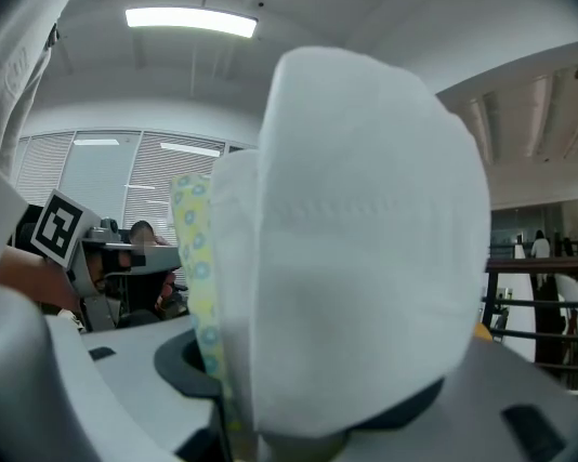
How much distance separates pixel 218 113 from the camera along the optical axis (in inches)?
66.69

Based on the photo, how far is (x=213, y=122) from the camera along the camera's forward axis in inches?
66.02

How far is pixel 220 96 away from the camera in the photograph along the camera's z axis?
1692mm

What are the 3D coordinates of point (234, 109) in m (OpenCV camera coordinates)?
(-0.716, -1.565, 1.775)

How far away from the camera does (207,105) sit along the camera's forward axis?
1634 mm

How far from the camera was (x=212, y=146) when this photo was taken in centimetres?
167.8

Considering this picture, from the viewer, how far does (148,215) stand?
54.33 inches

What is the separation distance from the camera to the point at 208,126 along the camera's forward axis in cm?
165.0

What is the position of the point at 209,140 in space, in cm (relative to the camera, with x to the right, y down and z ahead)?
(-93.3, -105.8, 166.0)

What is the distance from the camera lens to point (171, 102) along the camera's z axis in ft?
4.769

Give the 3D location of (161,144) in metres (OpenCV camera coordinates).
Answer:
(-1.426, -0.962, 1.438)

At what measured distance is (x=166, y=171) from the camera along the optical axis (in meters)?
1.466
